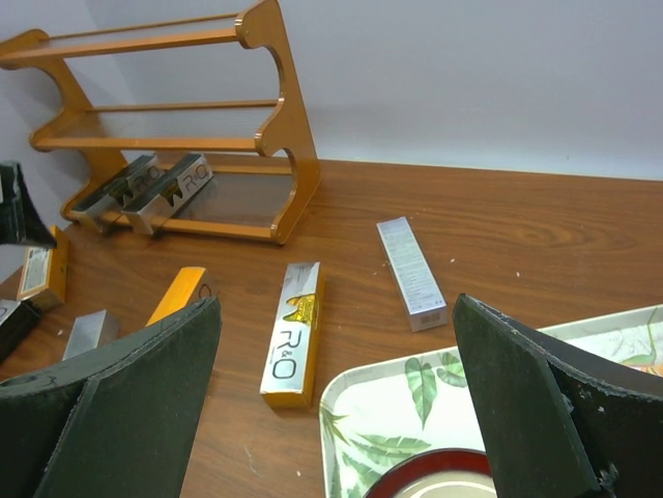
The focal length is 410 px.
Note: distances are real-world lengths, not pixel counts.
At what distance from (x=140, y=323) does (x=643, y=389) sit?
629 mm

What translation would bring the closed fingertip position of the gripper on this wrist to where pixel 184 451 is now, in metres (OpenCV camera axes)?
(-0.043, 0.039, -0.033)

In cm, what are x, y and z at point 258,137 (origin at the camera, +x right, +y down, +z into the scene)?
(-11.1, -16.1, 55.6)

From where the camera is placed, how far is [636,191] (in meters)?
0.591

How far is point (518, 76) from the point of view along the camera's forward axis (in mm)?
605

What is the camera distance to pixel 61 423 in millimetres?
66

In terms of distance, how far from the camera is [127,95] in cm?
92.7

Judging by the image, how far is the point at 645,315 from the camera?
0.438m

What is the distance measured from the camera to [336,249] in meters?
0.620

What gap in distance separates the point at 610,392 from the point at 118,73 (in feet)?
3.533

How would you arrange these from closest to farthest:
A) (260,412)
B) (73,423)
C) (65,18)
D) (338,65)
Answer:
(73,423) < (260,412) < (338,65) < (65,18)

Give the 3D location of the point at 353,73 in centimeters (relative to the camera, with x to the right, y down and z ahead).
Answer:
(2.4, -31.4, 69.9)

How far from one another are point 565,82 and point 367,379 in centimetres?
50.9

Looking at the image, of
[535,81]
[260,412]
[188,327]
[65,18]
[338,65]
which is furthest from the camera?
[65,18]

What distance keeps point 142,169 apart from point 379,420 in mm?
654

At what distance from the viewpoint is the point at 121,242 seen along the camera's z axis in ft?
2.422

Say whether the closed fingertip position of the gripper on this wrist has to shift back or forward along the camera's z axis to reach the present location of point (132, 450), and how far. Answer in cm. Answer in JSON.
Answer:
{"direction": "back", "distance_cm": 6.2}

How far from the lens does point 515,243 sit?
0.563 m

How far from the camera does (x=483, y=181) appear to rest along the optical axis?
2.204 feet

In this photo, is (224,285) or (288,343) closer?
(288,343)

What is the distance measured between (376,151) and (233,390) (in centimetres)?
51.3

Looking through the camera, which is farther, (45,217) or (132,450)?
(45,217)

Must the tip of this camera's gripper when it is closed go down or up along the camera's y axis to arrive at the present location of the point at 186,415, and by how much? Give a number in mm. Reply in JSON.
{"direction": "down", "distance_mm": 29}

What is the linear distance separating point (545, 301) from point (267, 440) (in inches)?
14.14

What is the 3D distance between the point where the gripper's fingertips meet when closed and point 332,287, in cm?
41.9

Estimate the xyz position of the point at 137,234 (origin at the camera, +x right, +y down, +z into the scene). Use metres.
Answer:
(-0.372, -0.038, 0.745)

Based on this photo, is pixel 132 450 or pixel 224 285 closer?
pixel 132 450
